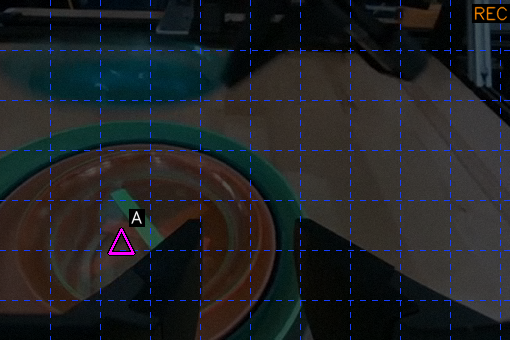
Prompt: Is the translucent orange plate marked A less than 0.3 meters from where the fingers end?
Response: yes

